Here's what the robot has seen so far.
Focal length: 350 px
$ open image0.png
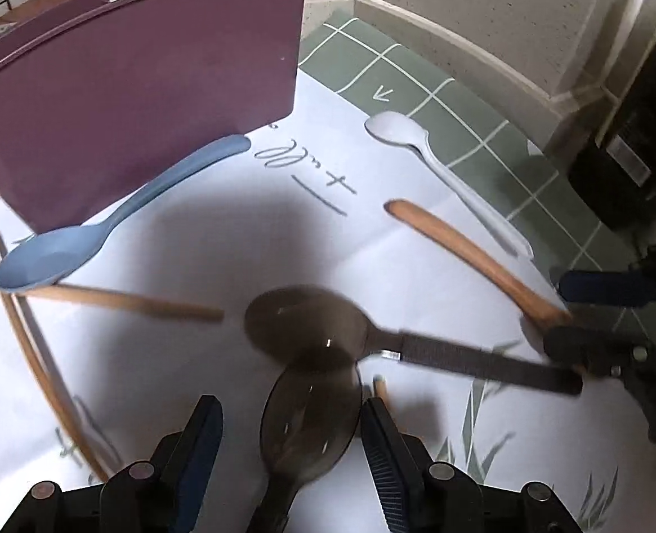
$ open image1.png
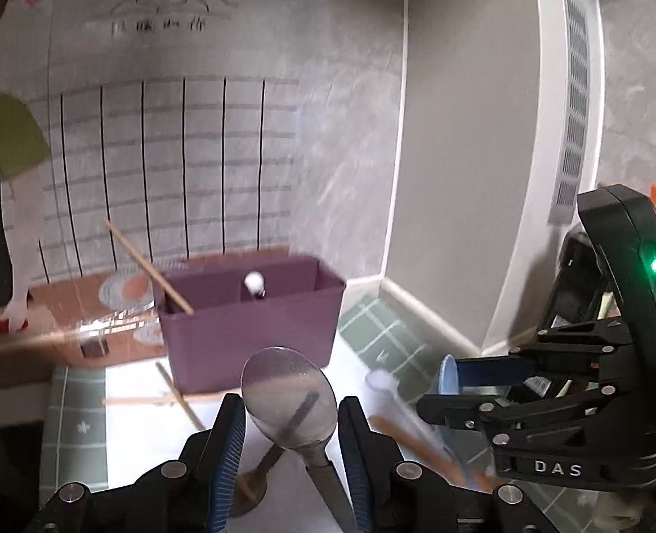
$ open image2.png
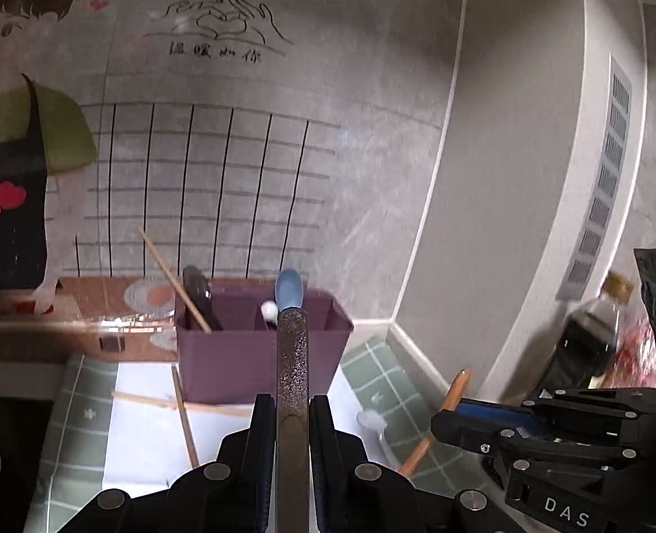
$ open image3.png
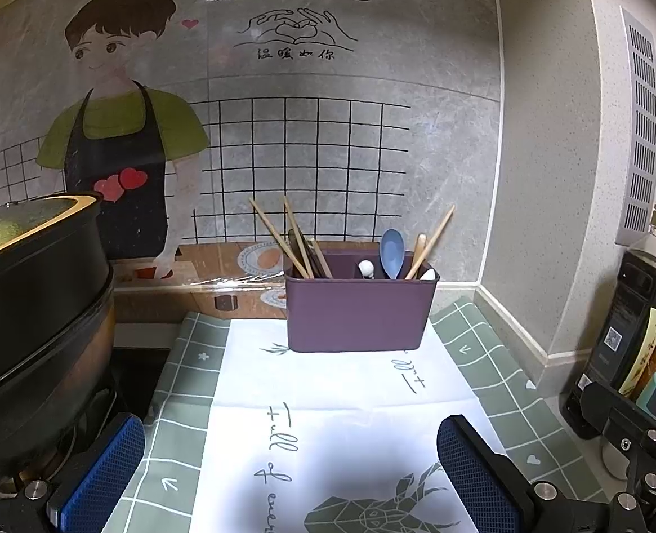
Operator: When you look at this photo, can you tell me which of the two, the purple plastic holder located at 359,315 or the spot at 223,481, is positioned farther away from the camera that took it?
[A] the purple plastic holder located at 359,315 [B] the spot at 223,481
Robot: [A]
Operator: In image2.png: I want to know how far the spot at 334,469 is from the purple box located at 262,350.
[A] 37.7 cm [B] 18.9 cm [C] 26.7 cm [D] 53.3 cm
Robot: [C]
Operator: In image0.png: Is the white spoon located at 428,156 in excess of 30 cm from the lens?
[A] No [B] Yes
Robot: [A]
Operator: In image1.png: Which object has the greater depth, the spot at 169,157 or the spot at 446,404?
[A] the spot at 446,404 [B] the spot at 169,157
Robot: [B]
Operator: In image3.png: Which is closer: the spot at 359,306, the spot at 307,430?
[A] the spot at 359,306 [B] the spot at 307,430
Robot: [B]
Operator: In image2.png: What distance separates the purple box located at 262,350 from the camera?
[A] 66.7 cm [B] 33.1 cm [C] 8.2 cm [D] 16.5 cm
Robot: [B]
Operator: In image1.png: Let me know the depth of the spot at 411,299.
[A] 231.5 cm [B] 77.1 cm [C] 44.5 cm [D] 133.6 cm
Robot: [C]
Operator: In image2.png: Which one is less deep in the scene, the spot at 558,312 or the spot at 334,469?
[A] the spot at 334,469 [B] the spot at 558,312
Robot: [A]
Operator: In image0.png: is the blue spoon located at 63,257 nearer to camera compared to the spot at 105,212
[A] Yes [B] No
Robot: [A]
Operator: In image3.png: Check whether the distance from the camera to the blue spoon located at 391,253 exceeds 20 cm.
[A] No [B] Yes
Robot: [B]
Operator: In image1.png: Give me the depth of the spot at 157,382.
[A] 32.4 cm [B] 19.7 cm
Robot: [A]
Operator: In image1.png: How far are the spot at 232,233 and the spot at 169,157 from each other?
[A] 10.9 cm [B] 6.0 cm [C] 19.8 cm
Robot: [A]
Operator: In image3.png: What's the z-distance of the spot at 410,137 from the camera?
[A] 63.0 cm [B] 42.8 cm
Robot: [B]
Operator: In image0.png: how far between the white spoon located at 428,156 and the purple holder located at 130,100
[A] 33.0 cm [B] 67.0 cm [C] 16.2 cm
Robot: [C]
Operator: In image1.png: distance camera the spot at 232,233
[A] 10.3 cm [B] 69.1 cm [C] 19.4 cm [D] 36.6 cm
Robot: [D]
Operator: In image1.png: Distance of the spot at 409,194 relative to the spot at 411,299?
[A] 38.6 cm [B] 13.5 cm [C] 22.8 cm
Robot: [B]
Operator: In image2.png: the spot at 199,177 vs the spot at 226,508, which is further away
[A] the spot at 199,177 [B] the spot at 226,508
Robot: [A]
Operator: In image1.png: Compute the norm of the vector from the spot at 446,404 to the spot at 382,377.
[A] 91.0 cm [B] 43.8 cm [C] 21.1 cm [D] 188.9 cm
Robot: [C]
